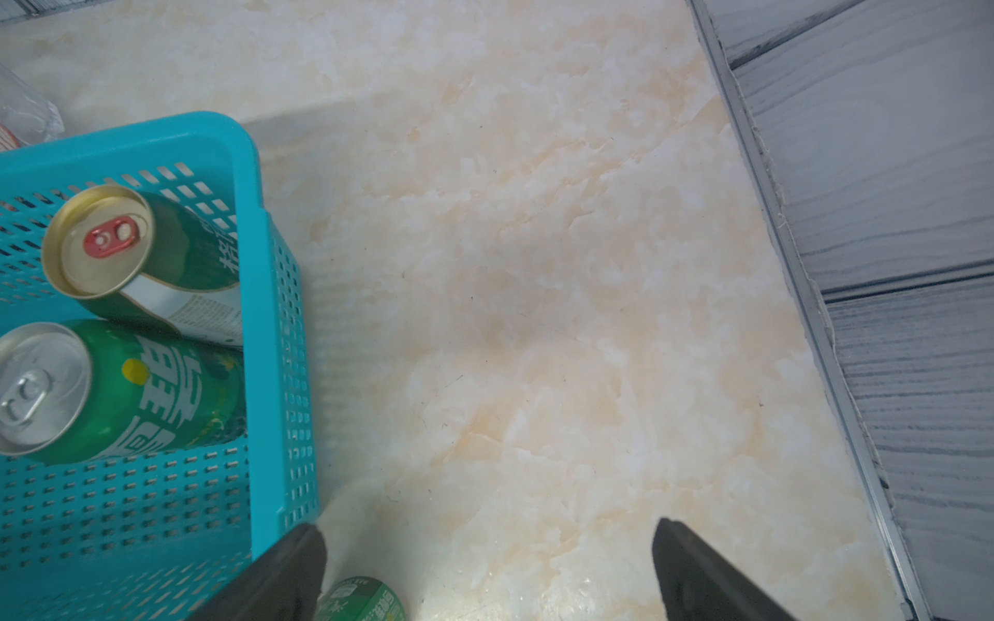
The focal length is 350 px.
Where does the basket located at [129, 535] sit, left or right, with respect to the gripper? Return JSON. -> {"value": "left"}
distance left right from fingers to the green can located at [105, 391] in mm? Return JSON. Count right as positive. -> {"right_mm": -171}
In the gripper's own coordinates, how far up or down is the basket from its approach axis in mm? Return JSON. Use signs: + is down. -> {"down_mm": 145}
Robot, how far forward along the tool axis is the basket from your fingertips in mm? Return JSON. -> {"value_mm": 95}
Going 100 millimetres along the direction the fingers point: short of the green can located at [105, 391] still? Return JSON. -> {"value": false}
